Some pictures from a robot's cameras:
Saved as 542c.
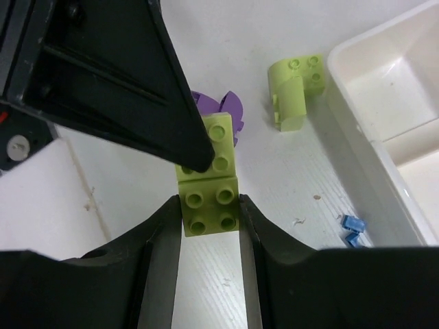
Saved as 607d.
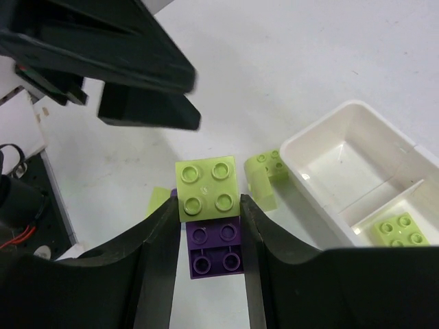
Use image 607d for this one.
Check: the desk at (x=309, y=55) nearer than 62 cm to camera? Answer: yep
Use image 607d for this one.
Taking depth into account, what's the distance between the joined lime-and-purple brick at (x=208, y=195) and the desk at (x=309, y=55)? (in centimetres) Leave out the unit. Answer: 32.8
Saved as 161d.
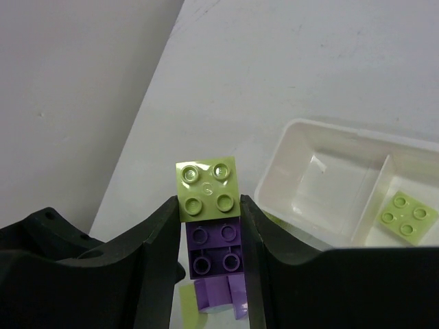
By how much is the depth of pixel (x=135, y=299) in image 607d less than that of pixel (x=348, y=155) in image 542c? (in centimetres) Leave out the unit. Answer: 17.5
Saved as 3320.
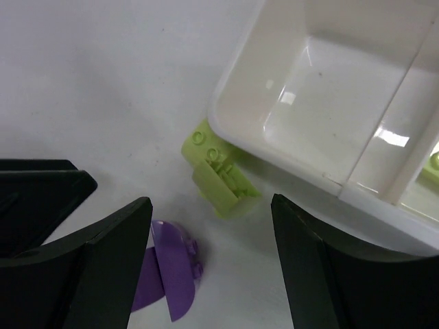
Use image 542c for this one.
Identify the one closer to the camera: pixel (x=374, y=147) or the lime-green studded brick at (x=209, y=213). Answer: lime-green studded brick at (x=209, y=213)
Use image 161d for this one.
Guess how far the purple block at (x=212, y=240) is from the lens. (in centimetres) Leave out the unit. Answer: 14.6
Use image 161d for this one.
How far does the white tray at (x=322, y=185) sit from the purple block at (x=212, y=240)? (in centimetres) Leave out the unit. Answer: 18.8
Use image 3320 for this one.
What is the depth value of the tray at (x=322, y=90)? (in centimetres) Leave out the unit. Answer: 17.1
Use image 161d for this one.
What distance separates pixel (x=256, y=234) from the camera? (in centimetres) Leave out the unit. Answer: 9.0
